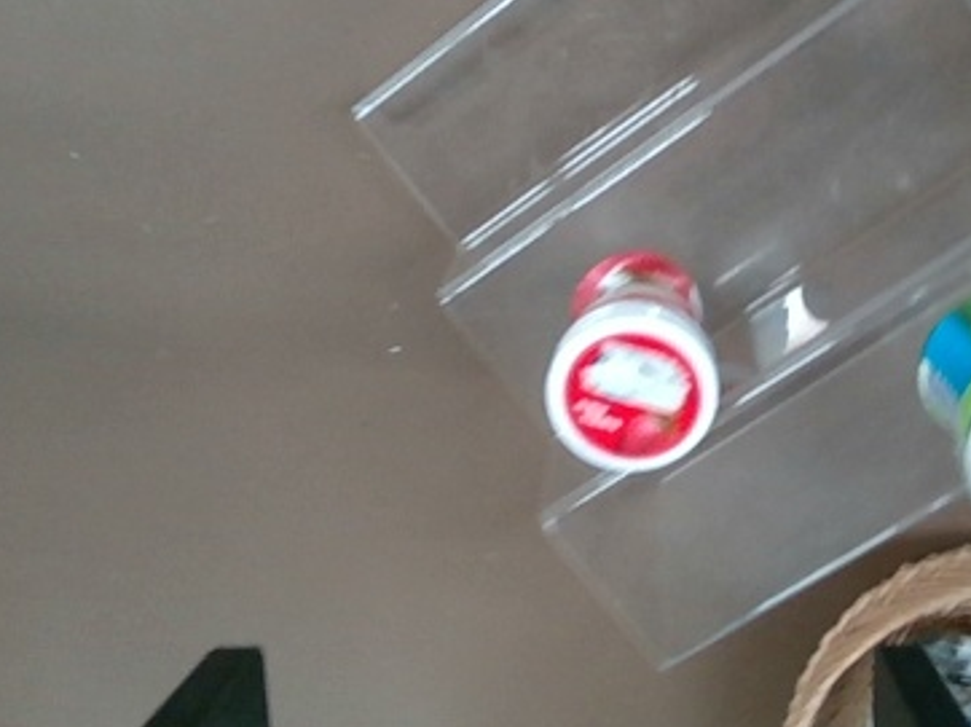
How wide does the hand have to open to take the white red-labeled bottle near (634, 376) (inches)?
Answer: 2.0
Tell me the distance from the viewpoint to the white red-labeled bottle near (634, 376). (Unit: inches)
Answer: 12.9
